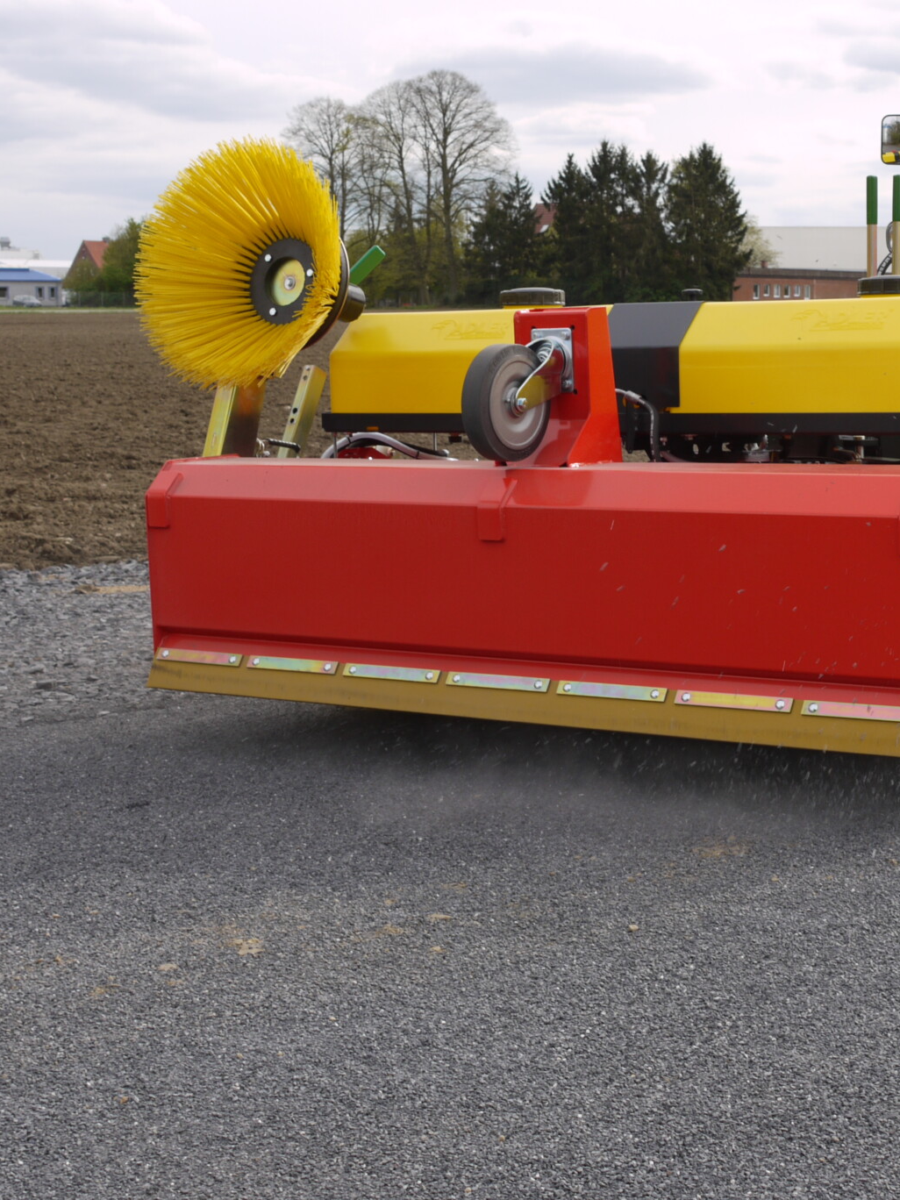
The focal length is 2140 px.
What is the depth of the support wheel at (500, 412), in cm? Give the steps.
Edges: (505, 344), (505, 461)
Real span ≈ 25.2 cm
Span in pixels = 461 − 344 = 117 px
Distance = focal length × real span ÷ span in pixels = 2140 × 25.2 ÷ 117 = 460.9 cm
